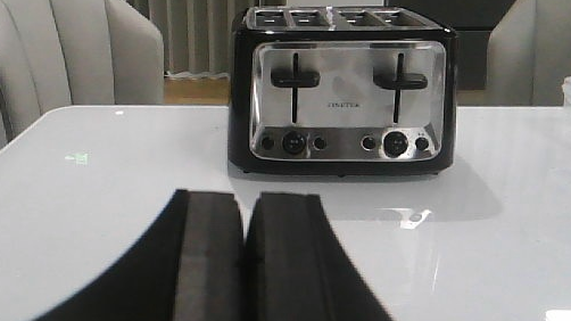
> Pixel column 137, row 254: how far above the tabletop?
About 21.9 centimeters
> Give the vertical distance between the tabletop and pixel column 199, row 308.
About 21.8 centimeters
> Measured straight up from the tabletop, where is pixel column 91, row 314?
About 22.1 centimeters
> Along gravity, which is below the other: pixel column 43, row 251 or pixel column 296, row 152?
Pixel column 43, row 251
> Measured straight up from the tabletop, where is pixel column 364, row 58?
About 14.4 centimeters
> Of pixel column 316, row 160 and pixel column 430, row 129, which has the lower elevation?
Pixel column 316, row 160
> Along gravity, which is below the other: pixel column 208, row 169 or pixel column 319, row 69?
Pixel column 208, row 169
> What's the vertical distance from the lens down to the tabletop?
About 26.8 centimeters
